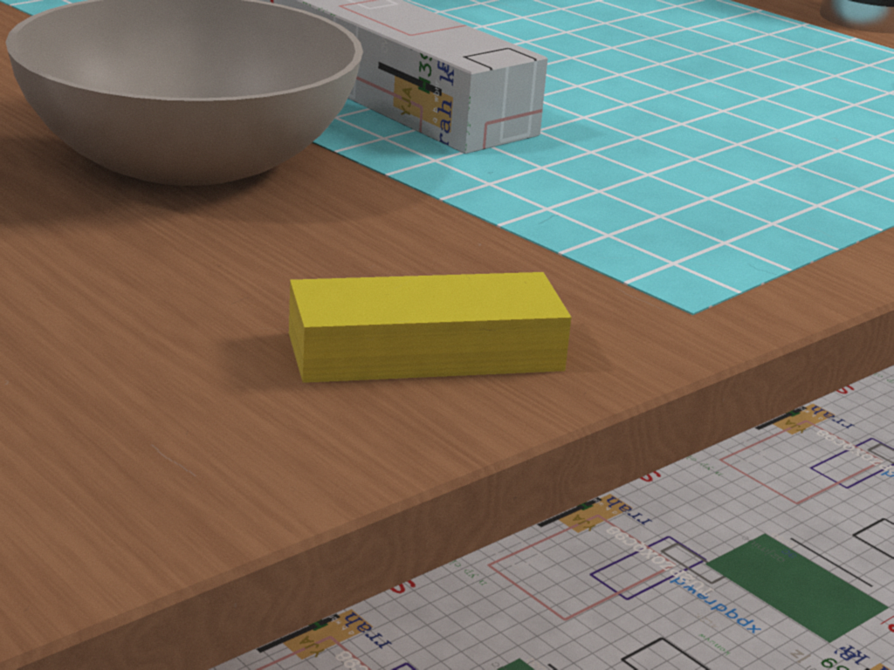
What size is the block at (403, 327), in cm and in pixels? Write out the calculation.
Physical span ≈ 9.0 cm
Endpoints: (289, 331), (570, 322)
Apparent span = √((570 − 289)² + (331 − 322)²) = 281 px
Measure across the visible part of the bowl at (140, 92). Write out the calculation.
Physical span ≈ 12.4 cm
Endpoints: (23, 92), (349, 92)
Apparent span = 349 − 23 = 326 px
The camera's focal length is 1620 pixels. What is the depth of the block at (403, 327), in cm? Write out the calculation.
Distance from the camera = focal length × physical span / apparent span = 1620 × 9.0 / 281 = 51.9 cm
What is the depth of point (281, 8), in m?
0.698
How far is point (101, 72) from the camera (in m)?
0.689
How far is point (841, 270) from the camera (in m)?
0.611
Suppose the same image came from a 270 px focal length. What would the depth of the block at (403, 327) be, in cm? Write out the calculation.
Distance from the camera = focal length × physical span / apparent span = 270 × 9.0 / 281 = 8.6 cm
